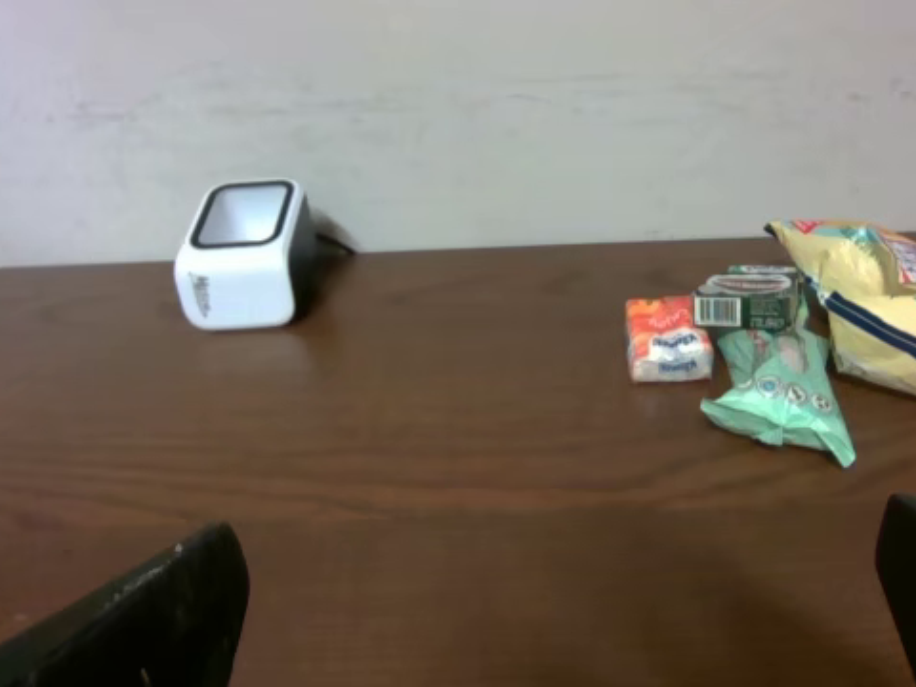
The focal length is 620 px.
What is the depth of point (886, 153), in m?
0.57
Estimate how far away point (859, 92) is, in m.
0.54
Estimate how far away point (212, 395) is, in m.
0.42
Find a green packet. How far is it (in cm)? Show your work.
Pixel: (777, 409)
Edges: (704, 414), (828, 382)
Size in pixels = √((828 - 704)² + (414 - 382)²) = 128 px
Physical size ≈ 7.3 cm
Depth = focal length · physical size / size in pixels = 620 · 7.3 / 128 = 35.4 cm
